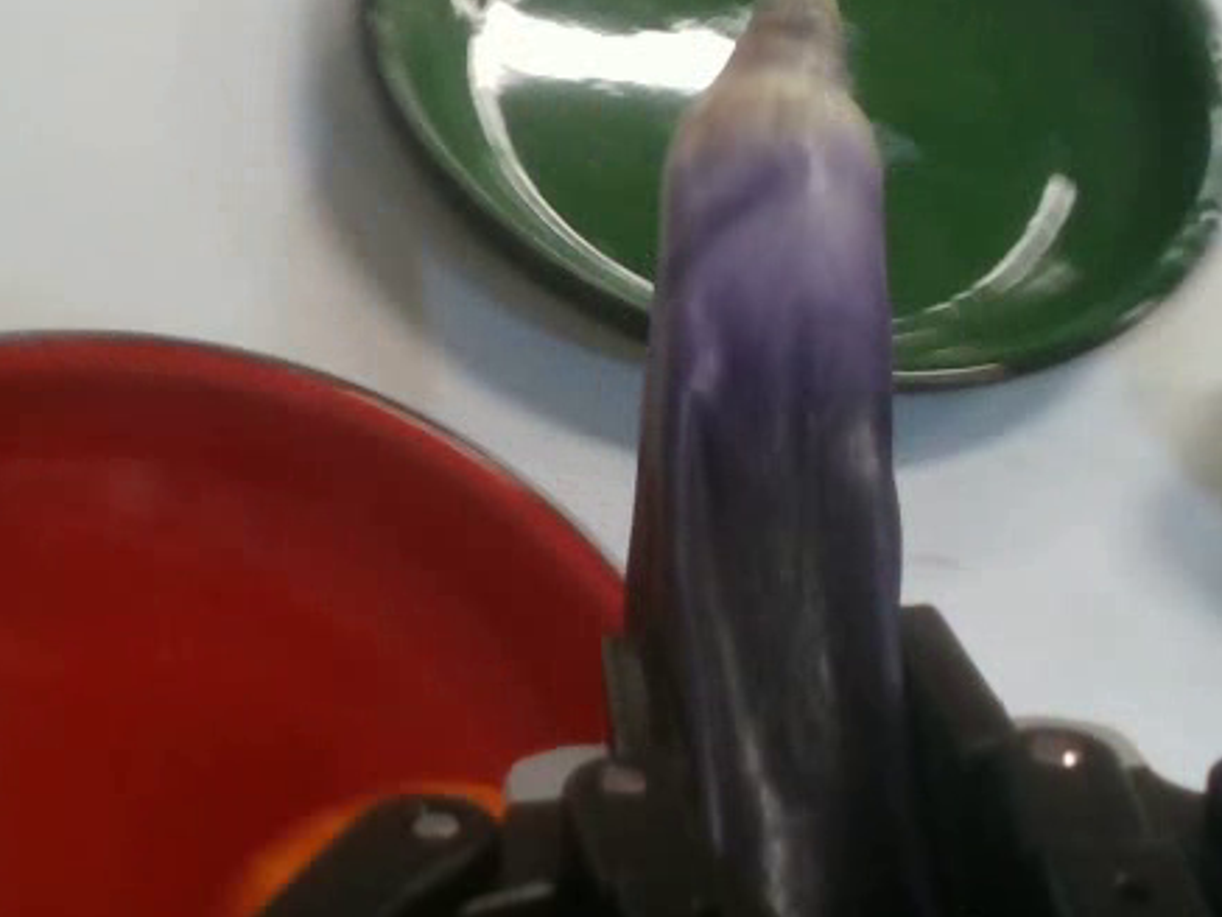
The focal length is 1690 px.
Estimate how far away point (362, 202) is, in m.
0.409
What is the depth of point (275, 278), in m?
0.392
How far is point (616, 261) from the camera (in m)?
0.407
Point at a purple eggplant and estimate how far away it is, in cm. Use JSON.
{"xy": [767, 521], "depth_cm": 16.7}
